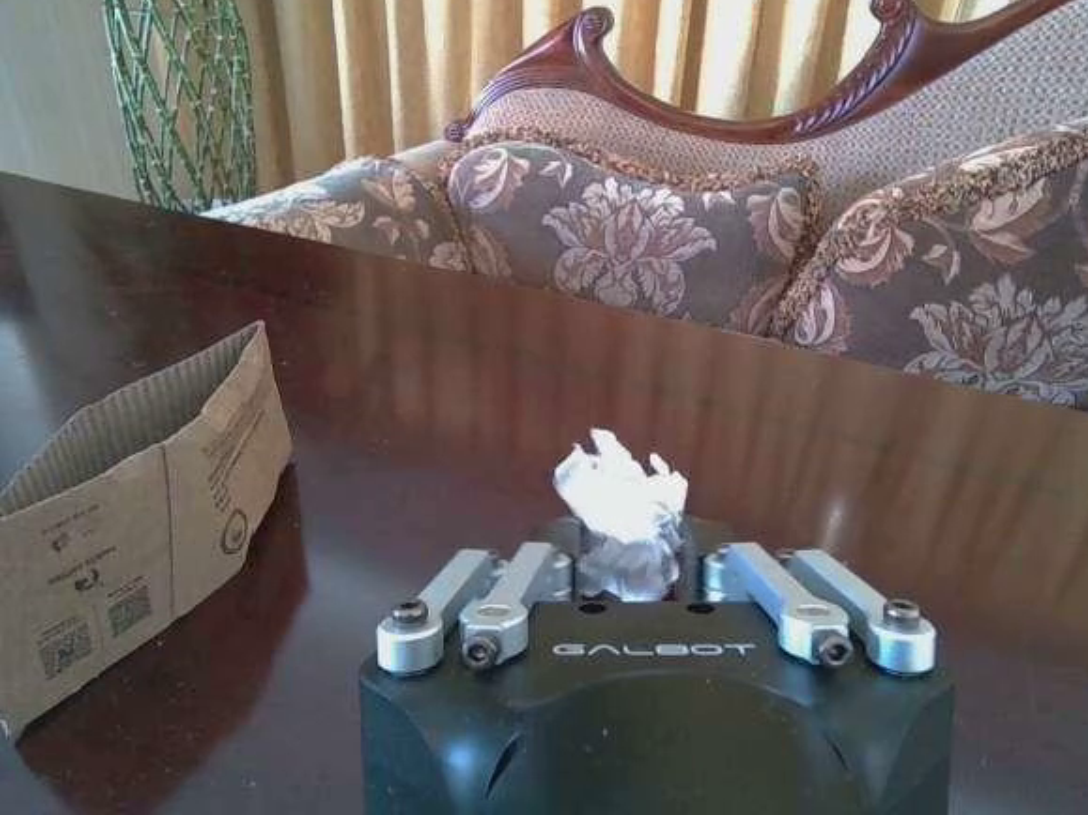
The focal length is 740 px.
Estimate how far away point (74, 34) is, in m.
2.235
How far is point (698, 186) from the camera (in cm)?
131.8
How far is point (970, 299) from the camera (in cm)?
111.2
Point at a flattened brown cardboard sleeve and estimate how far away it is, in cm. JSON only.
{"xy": [141, 491], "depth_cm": 17.6}
